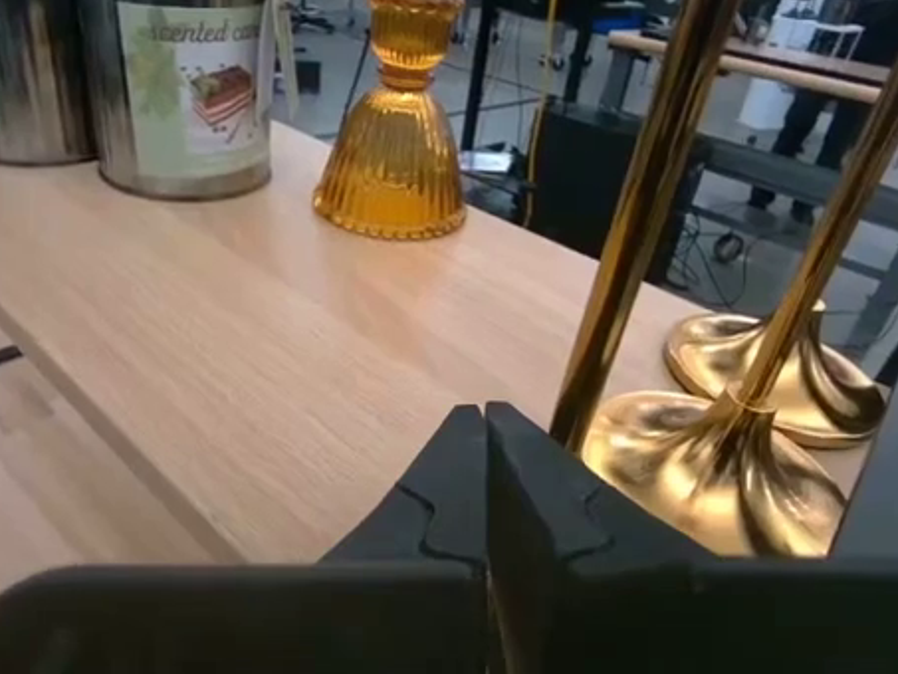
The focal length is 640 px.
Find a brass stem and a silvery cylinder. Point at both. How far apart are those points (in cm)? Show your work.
Brass stem: at (653, 155), depth ≈ 8.0 cm
Silvery cylinder: at (173, 10), depth ≈ 23.4 cm
Difference in the image plane ≈ 15.2 cm
Depth difference = 23.4 - 8.0 = 15.4 cm
Total distance = √(difference in the image plane² + depth difference²) = √(15.2² + 15.4²) = 21.6 cm
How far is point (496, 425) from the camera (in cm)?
9.3
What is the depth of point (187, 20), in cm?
23.7
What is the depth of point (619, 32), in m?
2.40
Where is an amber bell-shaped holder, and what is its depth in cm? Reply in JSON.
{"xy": [389, 191], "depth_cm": 26.8}
